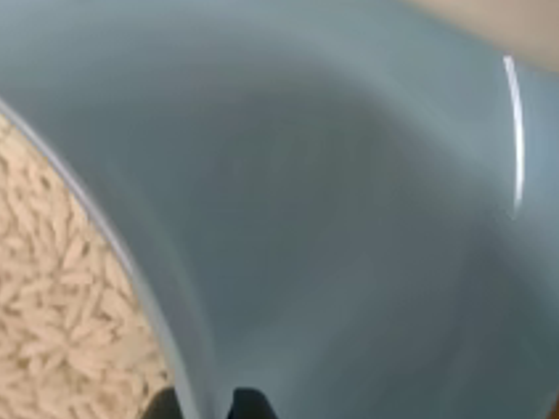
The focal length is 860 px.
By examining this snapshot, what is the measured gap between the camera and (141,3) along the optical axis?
0.162 meters

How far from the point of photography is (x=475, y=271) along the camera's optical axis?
0.168 metres

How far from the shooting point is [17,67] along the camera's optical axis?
161mm

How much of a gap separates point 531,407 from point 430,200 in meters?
0.041

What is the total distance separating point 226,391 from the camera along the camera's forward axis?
17.0cm

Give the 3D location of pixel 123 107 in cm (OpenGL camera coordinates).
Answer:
(-3.0, 2.0, -16.4)

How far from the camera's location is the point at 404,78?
0.166m

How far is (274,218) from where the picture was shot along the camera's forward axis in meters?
0.168

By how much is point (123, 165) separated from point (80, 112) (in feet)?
0.043

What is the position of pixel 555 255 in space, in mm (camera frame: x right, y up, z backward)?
(50, -8, -161)

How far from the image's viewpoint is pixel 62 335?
11.8 cm

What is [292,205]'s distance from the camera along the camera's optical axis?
168 millimetres

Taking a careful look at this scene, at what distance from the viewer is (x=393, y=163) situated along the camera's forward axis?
6.61 inches

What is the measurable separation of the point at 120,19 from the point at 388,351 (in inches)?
3.23

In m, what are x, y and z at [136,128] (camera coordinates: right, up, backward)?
(-0.028, 0.016, -0.164)

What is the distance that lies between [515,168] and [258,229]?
0.050 m

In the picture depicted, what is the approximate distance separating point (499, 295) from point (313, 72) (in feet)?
0.178

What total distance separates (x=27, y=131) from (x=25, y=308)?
0.081 feet
